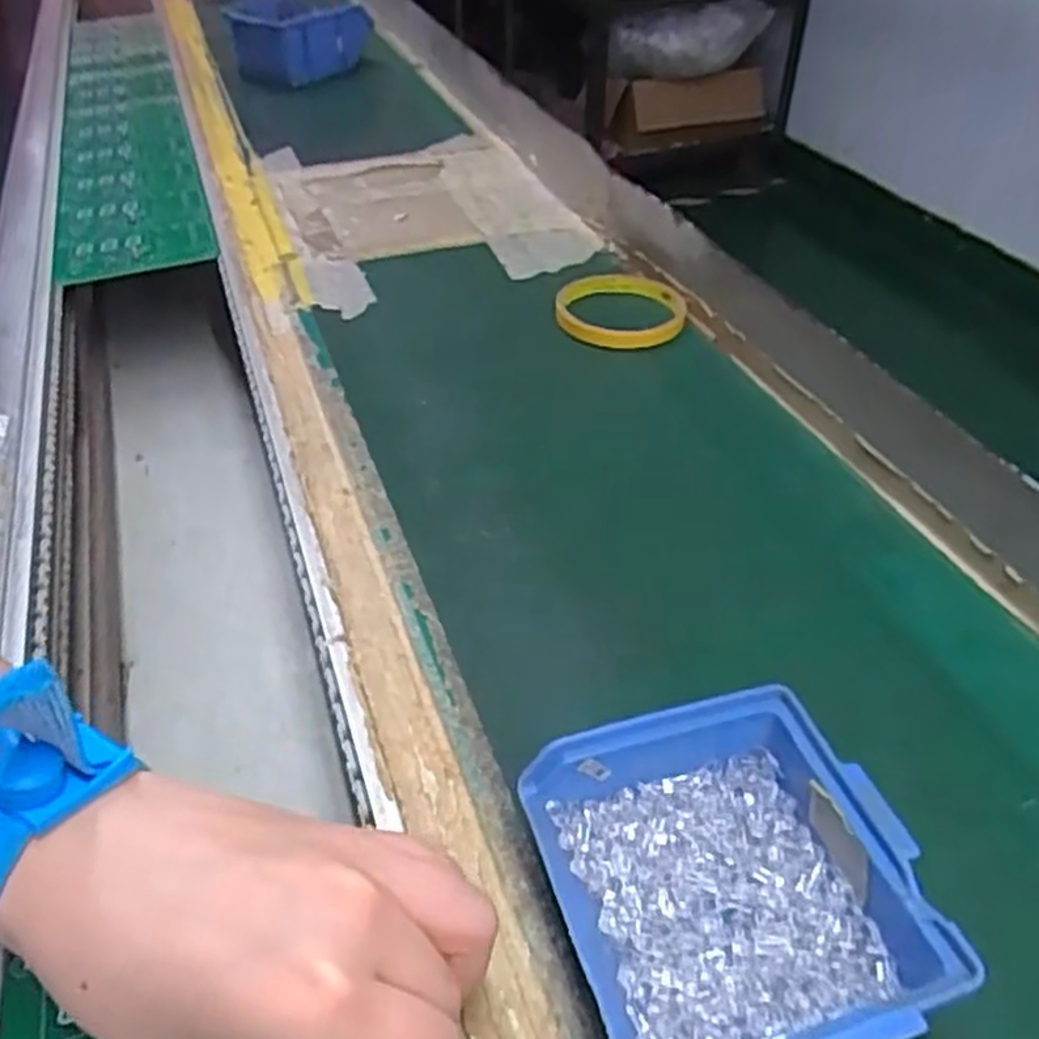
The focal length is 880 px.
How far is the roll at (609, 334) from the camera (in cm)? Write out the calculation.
Opposite edges: (553, 310), (687, 310)
Actual size: about 9.0 cm
Size in pixels = 687 - 553 = 134 px
Distance from the camera = focal length * actual size / size in pixels = 880 * 9.0 / 134 = 59.1 cm
